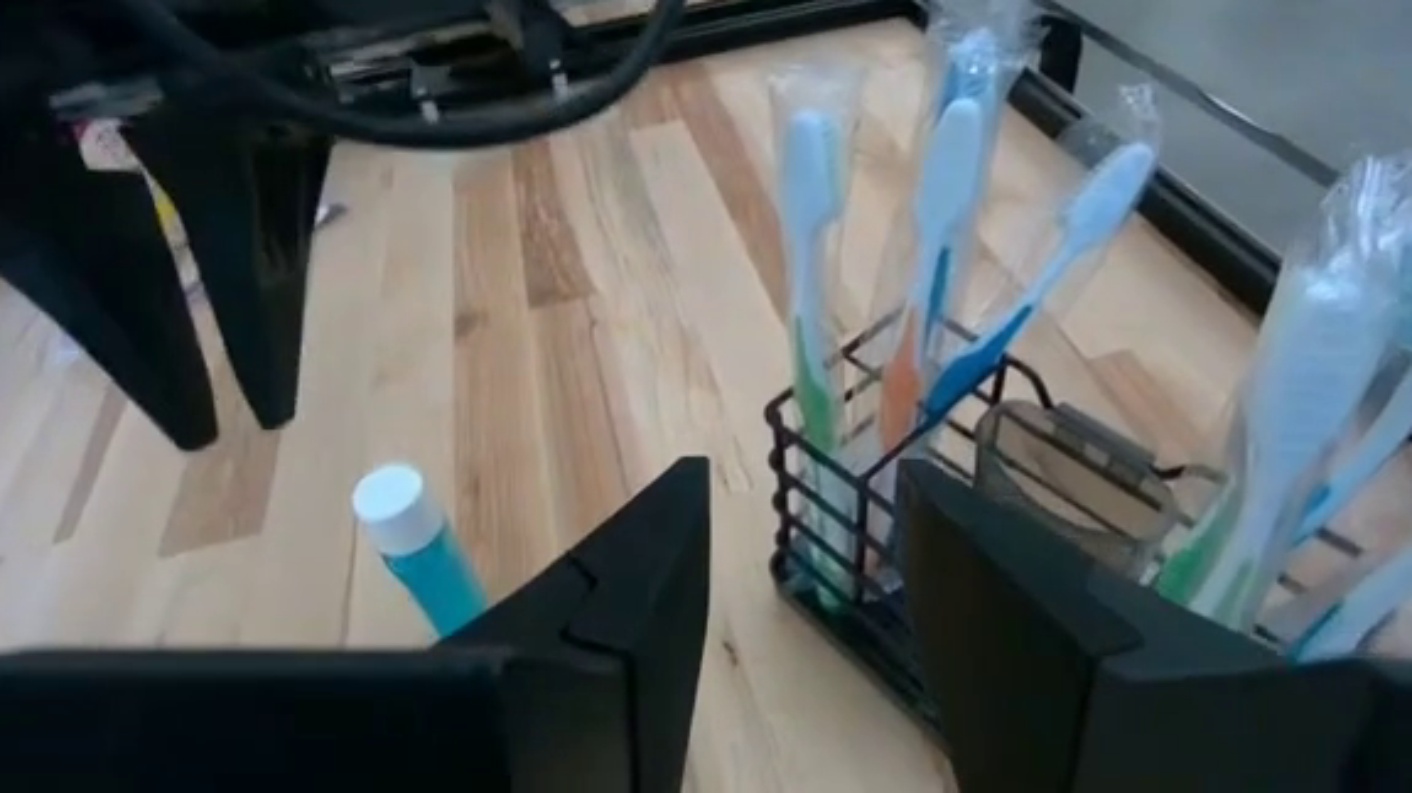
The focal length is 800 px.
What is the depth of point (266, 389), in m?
0.19
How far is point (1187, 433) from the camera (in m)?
0.35
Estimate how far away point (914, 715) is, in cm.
27.3
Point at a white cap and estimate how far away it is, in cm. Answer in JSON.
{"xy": [401, 519], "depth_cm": 25.0}
